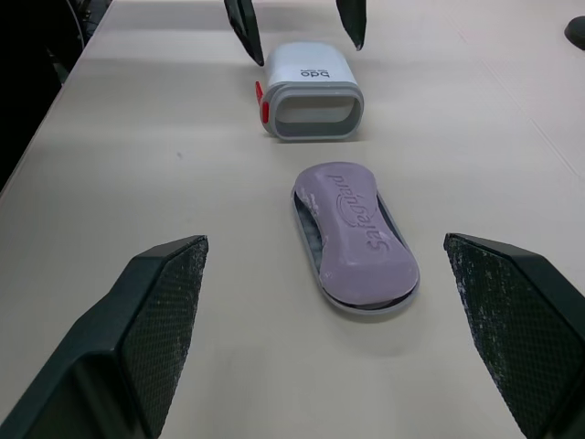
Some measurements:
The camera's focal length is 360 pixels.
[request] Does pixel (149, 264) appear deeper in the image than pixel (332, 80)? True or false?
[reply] false
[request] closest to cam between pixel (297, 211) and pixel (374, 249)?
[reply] pixel (374, 249)
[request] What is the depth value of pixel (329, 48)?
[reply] 271mm
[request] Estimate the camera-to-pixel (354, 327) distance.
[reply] 173mm
